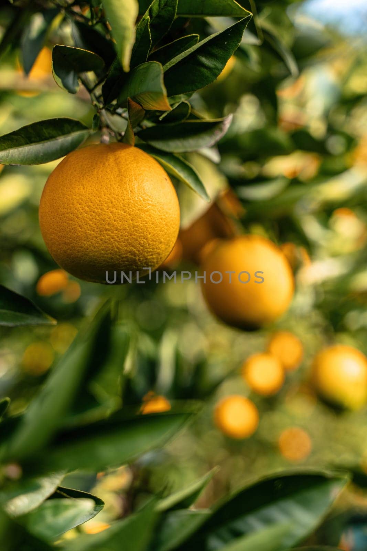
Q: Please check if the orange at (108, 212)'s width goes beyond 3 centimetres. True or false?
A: True
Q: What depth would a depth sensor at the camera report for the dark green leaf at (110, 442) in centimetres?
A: 29.2 centimetres
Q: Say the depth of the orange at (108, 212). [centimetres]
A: 35.9 centimetres
